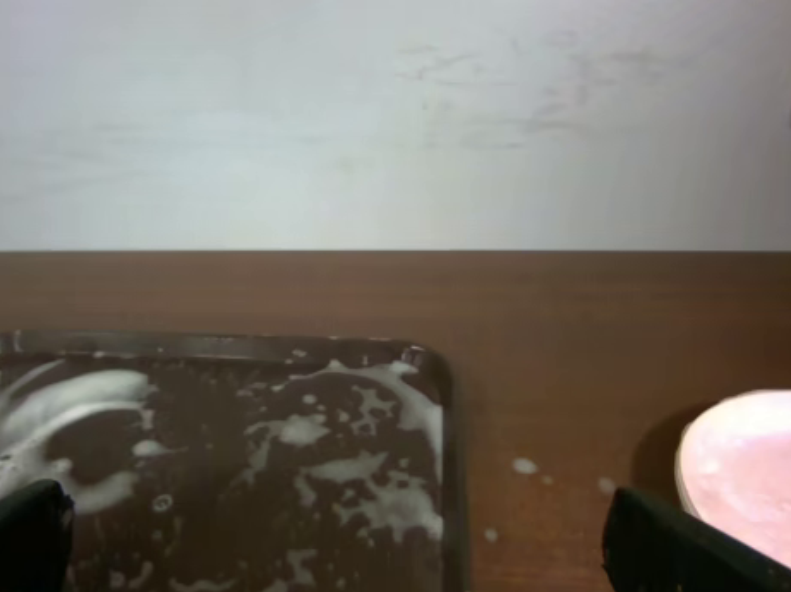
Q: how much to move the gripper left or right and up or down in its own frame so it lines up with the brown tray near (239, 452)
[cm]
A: left by 6.2 / down by 15.9
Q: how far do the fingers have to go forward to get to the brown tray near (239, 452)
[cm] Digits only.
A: 21.0
